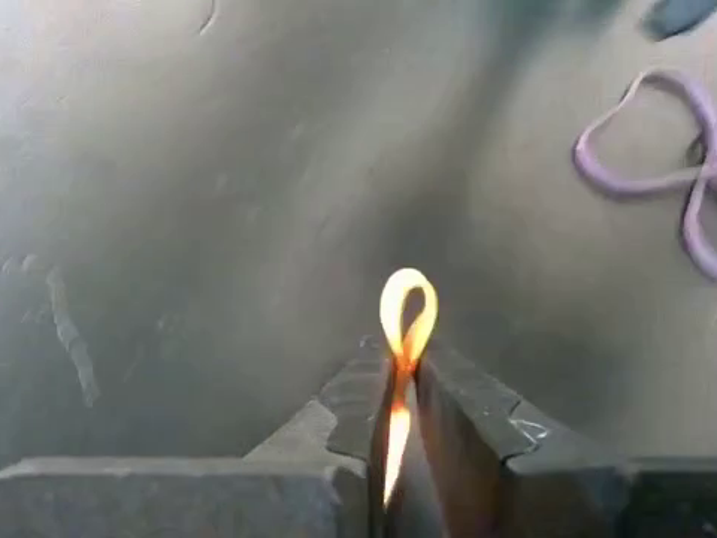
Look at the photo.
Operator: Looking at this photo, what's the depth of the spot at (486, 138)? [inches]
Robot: 6 inches
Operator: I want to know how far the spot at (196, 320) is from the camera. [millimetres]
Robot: 117 millimetres
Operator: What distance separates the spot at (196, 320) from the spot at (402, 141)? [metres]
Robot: 0.08 metres
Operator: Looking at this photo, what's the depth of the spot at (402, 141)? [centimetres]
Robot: 15 centimetres
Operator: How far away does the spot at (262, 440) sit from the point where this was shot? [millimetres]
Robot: 110 millimetres
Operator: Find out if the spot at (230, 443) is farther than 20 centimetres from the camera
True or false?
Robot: false
